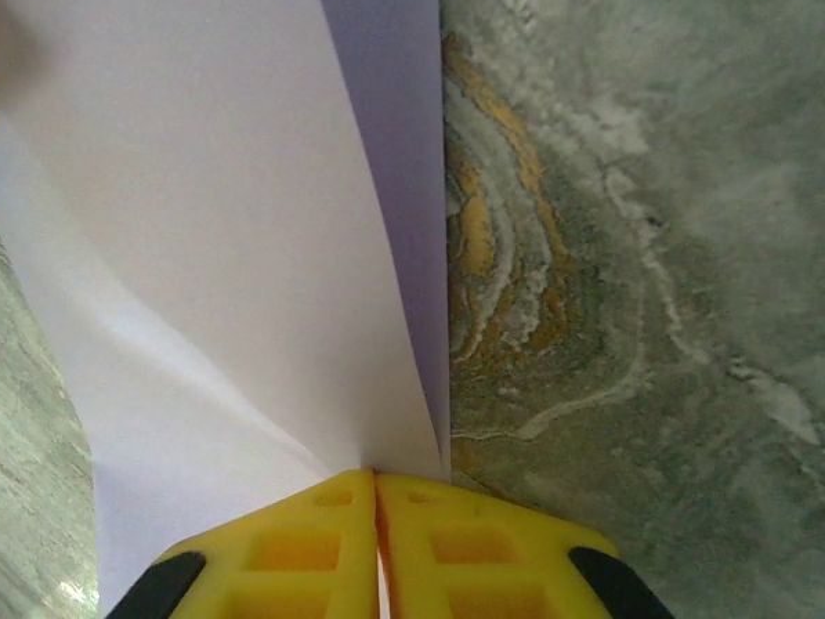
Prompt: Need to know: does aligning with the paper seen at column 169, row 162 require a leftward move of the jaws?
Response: yes

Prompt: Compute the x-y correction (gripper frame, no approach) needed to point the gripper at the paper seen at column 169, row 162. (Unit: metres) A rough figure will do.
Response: left: 0.03 m, up: 0.05 m

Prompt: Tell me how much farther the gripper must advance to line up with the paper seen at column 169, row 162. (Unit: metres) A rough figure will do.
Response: around 0.01 m

